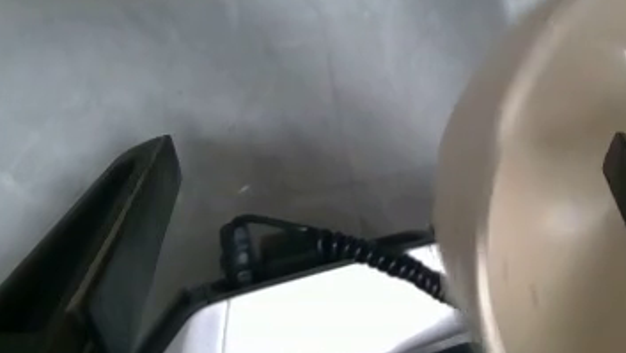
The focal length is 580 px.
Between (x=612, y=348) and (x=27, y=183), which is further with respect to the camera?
(x=27, y=183)

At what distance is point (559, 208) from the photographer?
0.189 meters

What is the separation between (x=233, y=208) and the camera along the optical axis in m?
0.684

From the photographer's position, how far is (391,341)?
0.485 metres

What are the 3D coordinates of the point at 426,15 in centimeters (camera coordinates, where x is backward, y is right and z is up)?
(-71.9, 14.4, 20.3)

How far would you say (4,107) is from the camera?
614 millimetres

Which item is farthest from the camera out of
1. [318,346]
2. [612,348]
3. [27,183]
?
[27,183]

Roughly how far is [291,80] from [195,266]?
24.4 centimetres

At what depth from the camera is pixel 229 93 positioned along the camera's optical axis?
0.671m

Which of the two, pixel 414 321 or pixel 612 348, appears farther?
pixel 414 321

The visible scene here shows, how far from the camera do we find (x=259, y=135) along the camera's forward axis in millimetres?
686

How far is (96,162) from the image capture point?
643 mm

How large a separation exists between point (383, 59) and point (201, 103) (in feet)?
0.747

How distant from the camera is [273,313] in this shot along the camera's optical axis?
45.6 centimetres

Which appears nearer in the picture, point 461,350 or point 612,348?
point 612,348

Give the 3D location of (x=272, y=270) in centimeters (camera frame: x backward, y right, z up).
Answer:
(-47.7, -3.2, -7.7)

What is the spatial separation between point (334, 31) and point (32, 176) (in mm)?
371

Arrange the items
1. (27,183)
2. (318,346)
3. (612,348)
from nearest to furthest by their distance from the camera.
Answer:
(612,348), (318,346), (27,183)

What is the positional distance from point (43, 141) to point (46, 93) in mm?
50

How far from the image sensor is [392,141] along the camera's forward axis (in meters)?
0.727

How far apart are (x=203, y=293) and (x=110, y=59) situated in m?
0.306

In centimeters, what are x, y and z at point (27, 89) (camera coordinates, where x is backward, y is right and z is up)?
(-61.8, -29.4, 9.0)

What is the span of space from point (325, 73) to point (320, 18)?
0.212 ft
